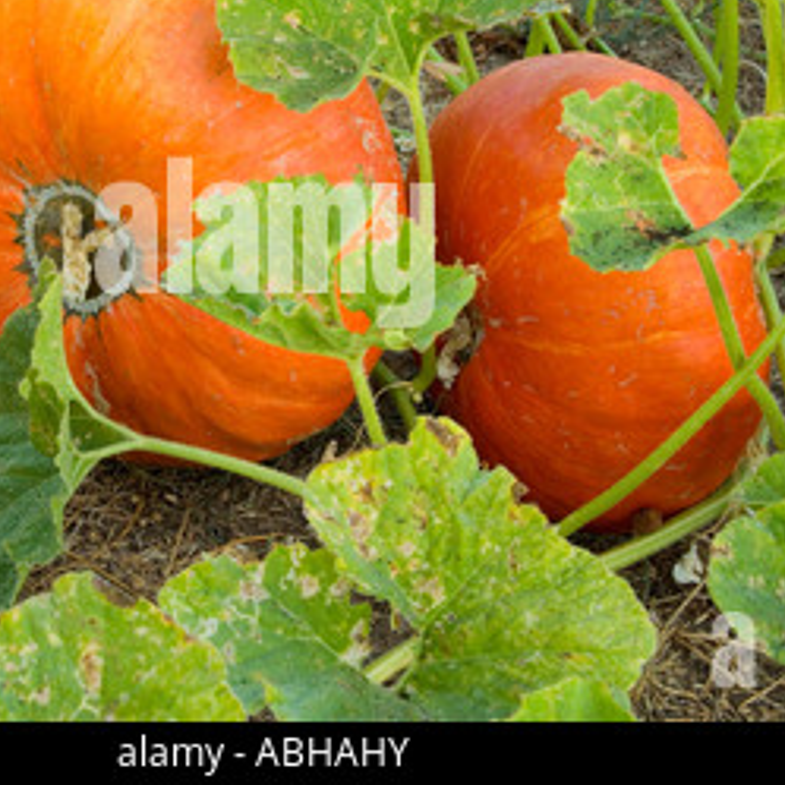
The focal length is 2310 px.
> Does a 0.1 m opening suffice to grasp the smaller orange pumpkin at [581, 319] across its width?
no
> What's the biggest dimension of the green pumpkin leaf at [474, 578] (m)? No need to be exact.
0.2 m
> Quick one: depth of the large orange pumpkin at [83, 121] (m)? No need to be exact.
1.4 m
> Which is at less depth: the green pumpkin leaf at [474, 578] or the smaller orange pumpkin at [581, 319]?
the green pumpkin leaf
> Kindly provide the distance between the green pumpkin leaf at [474, 578] and the large orange pumpkin at [83, 121]. Report lengths in m. No need to be exact.
0.4 m
